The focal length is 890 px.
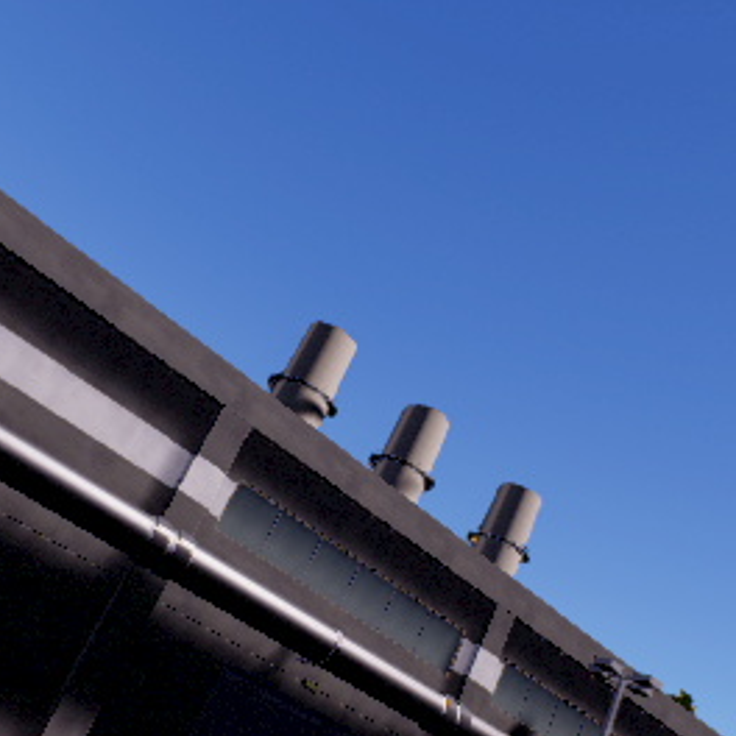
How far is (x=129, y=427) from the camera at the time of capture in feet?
69.9

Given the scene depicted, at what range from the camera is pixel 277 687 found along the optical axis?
73.9 feet

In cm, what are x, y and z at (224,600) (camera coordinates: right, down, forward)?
(-343, 566, 2061)

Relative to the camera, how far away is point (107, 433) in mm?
20952

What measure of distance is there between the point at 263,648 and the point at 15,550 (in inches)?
269

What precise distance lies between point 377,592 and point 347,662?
10.2 feet

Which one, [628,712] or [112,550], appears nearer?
[112,550]

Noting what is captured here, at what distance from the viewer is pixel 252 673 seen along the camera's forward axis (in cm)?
2219

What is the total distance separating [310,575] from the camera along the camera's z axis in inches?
936

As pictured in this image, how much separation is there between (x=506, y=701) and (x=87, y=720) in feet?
45.0

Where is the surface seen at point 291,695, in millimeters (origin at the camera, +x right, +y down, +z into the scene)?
(-2059, 8849, 22749)

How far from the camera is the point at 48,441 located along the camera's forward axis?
2011cm

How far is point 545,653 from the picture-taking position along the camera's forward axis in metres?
28.4

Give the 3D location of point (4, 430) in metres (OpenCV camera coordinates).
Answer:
(-7.53, 1.43, 18.32)

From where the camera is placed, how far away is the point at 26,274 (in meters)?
20.5

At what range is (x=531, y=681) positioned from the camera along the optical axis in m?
28.1

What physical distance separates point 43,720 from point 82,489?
17.7 feet

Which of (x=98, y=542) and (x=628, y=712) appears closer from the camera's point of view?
(x=98, y=542)

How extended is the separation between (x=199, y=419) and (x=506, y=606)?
11.7 meters

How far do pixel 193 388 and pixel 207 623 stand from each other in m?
5.89
